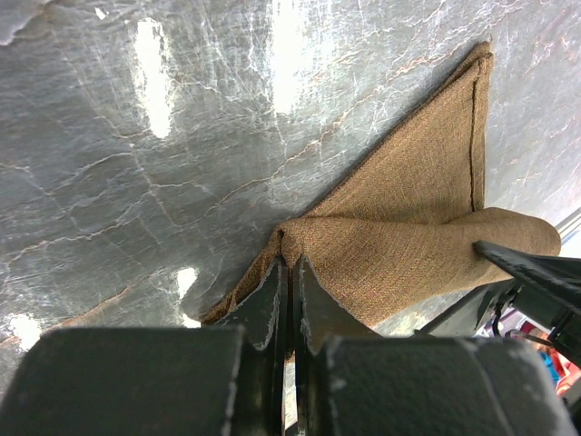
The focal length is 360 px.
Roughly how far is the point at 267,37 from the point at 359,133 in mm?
61

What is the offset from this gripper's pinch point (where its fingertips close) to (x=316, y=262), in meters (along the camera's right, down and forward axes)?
(0.011, 0.000, 0.005)

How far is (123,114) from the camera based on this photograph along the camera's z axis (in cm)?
9.1

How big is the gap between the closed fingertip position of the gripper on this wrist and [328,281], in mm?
20

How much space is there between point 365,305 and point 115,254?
10.9 cm

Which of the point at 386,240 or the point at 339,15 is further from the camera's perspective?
the point at 386,240

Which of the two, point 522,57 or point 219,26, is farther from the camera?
point 522,57

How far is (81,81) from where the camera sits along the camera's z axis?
0.267 ft

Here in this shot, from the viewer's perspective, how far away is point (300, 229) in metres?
0.148

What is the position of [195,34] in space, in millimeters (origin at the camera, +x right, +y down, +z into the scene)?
(-26, -48, 92)

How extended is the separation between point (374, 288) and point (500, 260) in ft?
0.230

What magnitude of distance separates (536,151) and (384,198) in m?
0.211

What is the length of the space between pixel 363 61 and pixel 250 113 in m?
0.051

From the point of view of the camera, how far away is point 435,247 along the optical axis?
0.182 meters

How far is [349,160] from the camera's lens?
0.509 ft

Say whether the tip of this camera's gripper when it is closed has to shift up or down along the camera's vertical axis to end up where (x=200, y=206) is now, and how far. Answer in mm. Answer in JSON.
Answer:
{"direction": "up", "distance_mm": 23}

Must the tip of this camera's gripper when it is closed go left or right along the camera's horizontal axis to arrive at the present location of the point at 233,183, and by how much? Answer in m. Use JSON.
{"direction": "left", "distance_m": 0.020}

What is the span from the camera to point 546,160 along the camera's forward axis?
33.4 centimetres

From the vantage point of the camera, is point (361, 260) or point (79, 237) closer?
point (79, 237)

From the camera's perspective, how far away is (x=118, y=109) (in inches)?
3.51

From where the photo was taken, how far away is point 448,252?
0.186 meters

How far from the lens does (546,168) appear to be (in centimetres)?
34.8

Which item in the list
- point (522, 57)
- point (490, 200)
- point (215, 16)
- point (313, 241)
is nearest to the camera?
point (215, 16)

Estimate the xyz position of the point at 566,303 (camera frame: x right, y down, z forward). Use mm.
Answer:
(118, 37, 153)

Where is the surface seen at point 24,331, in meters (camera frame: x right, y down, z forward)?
(-0.079, 0.032, 0.102)

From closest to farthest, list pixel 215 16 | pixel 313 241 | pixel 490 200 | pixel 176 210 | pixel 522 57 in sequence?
1. pixel 215 16
2. pixel 176 210
3. pixel 313 241
4. pixel 522 57
5. pixel 490 200

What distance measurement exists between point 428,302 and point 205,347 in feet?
1.056
